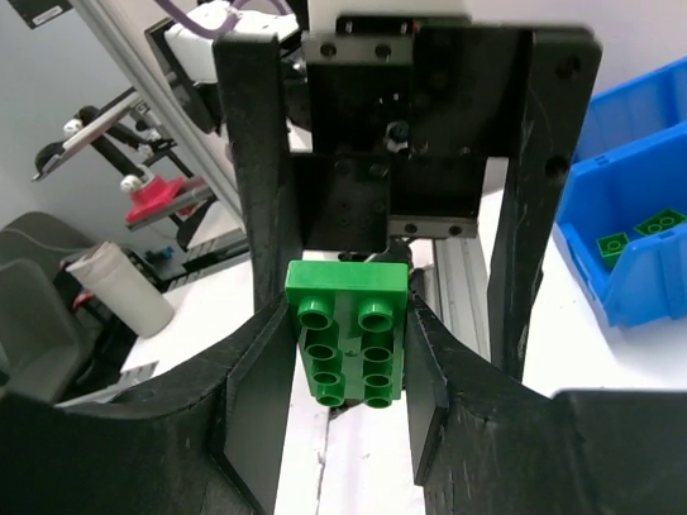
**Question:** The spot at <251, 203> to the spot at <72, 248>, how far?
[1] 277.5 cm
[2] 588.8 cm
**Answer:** [1]

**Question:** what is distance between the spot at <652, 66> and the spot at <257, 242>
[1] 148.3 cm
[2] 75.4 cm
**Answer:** [2]

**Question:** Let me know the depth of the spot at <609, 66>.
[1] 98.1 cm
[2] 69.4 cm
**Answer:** [2]

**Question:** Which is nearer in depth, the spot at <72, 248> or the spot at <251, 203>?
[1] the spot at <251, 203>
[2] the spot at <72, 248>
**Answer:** [1]

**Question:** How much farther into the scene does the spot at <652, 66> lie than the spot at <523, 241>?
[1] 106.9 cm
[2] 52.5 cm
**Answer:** [2]

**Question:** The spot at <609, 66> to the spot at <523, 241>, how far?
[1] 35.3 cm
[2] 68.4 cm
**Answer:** [2]

